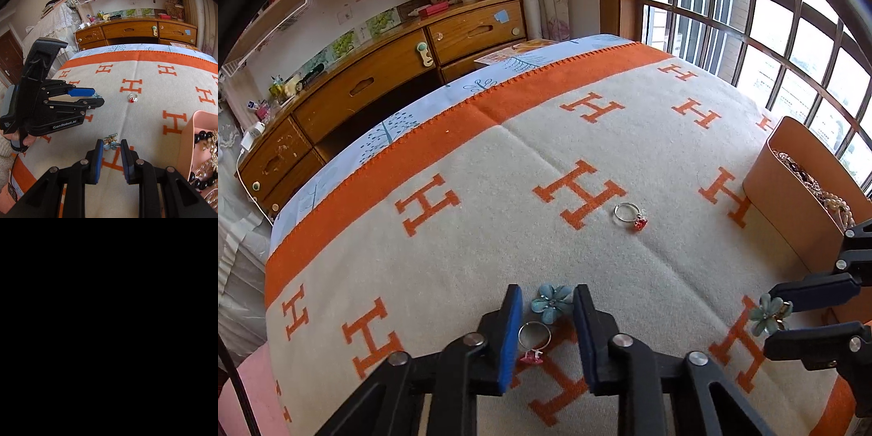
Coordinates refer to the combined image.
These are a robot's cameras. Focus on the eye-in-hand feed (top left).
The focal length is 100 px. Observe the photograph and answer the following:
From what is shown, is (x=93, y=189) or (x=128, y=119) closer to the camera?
(x=93, y=189)

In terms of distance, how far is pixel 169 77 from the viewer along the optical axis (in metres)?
0.200

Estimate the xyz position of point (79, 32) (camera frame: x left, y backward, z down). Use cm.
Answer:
(30.5, -82.3, -79.6)

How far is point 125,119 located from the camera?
17.2 cm

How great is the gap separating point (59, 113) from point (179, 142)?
0.572ft

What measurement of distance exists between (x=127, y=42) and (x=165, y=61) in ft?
2.514

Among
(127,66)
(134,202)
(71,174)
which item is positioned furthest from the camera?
(127,66)

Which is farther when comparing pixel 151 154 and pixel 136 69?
pixel 136 69

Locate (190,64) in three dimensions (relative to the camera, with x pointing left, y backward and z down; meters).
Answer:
(-0.235, -0.207, -0.134)

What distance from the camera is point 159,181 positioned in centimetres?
5.9

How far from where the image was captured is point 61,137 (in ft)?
0.622

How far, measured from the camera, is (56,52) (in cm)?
7.3

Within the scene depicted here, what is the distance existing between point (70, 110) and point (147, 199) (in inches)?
5.07

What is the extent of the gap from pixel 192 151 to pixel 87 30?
1136mm

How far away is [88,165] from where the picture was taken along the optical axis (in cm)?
7.4

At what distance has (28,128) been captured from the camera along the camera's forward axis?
0.301 feet

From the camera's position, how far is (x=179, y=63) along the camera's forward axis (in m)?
0.220
